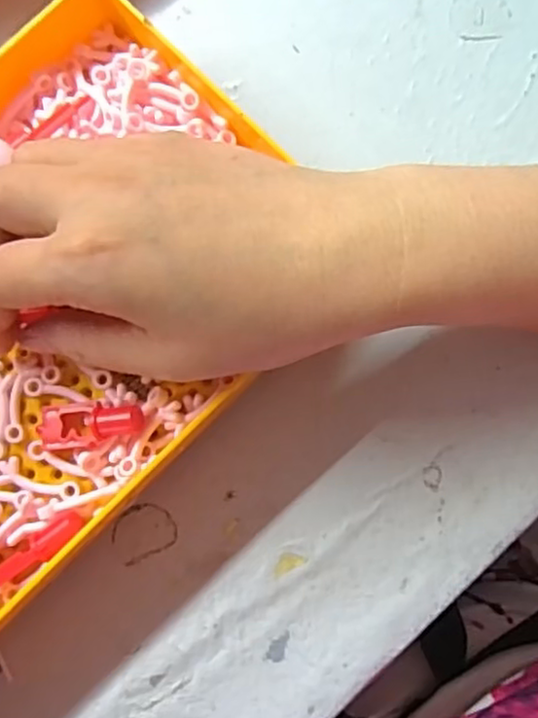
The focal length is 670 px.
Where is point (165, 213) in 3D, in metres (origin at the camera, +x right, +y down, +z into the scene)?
(-0.028, -0.041, 0.186)

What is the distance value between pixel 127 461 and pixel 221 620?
7.0 cm

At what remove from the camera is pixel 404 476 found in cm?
25.6

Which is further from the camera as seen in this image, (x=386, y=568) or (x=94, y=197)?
(x=386, y=568)

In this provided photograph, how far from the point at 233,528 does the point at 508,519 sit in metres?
0.105

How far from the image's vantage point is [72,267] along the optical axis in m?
0.185

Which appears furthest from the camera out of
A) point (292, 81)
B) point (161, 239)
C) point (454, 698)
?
point (454, 698)

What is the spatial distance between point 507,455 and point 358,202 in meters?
0.124

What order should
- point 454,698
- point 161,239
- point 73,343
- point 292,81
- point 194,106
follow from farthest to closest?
point 454,698 → point 292,81 → point 194,106 → point 73,343 → point 161,239

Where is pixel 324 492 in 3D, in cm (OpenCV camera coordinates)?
(2.2, 5.1, 25.7)

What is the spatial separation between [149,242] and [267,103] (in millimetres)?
122

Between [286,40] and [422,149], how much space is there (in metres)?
0.074

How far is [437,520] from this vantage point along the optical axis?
0.832 feet

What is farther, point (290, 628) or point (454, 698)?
point (454, 698)

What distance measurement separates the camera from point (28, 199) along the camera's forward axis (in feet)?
0.656

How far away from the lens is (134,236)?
18.4 centimetres

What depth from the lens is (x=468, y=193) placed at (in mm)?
190

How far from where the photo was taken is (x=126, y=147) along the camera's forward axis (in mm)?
202

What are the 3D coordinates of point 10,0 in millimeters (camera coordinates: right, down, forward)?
(-110, -154, 288)

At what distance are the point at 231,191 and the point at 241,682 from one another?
179 millimetres

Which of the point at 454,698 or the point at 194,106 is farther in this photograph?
the point at 454,698

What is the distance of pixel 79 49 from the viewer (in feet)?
0.850

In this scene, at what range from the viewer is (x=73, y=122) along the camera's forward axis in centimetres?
25.0
